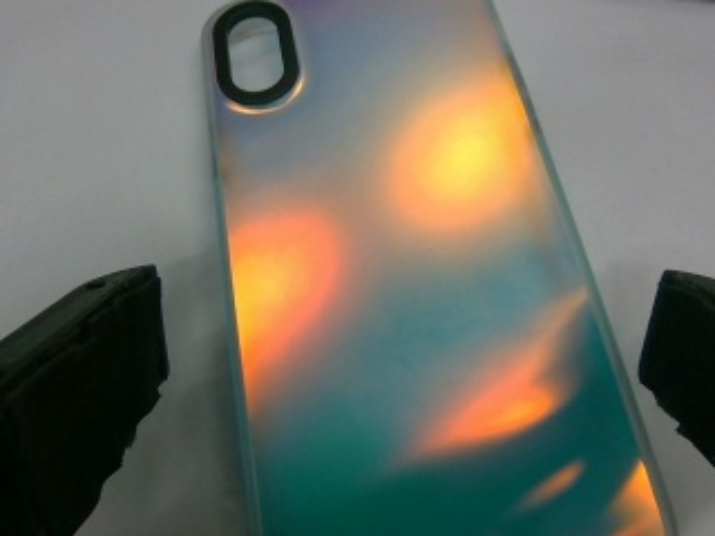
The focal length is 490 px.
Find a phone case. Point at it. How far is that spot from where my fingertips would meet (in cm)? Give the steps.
Where the fingertips would meet: at (398, 301), depth ≈ 11.4 cm
Phone case: at (441, 420), depth ≈ 8.7 cm
Forward = object depth - fingertip depth = 8.7 - 11.4 = -2.7 cm
Right of the fingertips ≈ 0.5 cm
Down from the fingertips ≈ 2.0 cm
Straight-line distance = sqrt(forward^2 + right^2 + down^2) = sqrt((-2.7)^2 + 0.5^2 + 2.0^2) = 3.4 cm
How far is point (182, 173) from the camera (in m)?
0.12
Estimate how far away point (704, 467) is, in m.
0.10
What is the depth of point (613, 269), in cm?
11.0
